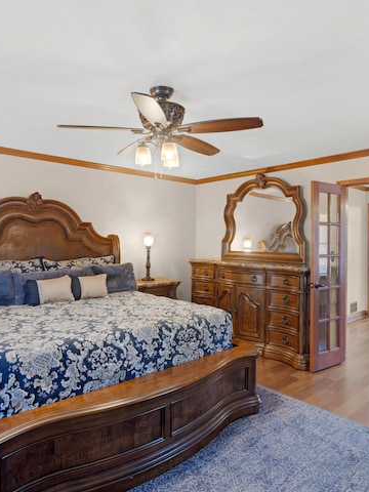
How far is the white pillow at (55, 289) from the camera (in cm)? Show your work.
Edges: (37, 292), (71, 287)
Physical size ≈ 32.6 cm
Size in pixels = √((71 - 37)² + (292 - 287)²) = 34 px
Focal length ≈ 350 px
Distance from the camera = focal length × physical size / size in pixels = 350 × 32.6 / 34 = 335.6 cm
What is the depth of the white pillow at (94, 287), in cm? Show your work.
Edges: (80, 288), (106, 285)
Physical size ≈ 27.5 cm
Size in pixels = √((106 - 80)² + (288 - 285)²) = 26 px
Distance from the camera = focal length × physical size / size in pixels = 350 × 27.5 / 26 = 370.2 cm
